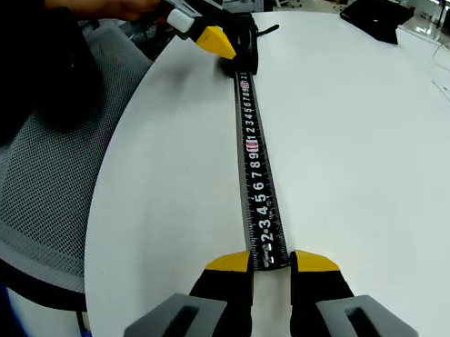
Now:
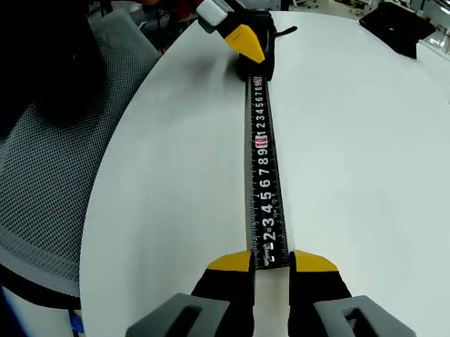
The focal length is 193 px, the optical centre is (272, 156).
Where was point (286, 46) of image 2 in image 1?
[270, 45]
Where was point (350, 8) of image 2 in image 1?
[334, 4]
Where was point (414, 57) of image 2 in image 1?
[395, 43]
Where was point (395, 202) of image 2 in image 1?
[383, 170]
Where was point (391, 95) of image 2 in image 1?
[372, 78]
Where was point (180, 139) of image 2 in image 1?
[175, 132]
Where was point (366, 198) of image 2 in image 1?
[353, 168]
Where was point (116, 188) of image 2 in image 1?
[118, 182]
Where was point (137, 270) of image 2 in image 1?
[139, 255]
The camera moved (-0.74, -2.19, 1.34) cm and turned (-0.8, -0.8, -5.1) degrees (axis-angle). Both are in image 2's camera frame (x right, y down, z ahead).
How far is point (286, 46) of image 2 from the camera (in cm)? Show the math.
Same point in image 1: (270, 45)
Lens distortion: too large to triangulate
Depth by eye ≈ 30.8 cm
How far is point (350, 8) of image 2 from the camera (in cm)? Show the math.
Same point in image 1: (334, 4)
Lens distortion: too large to triangulate
Depth by eye ≈ 314.0 cm
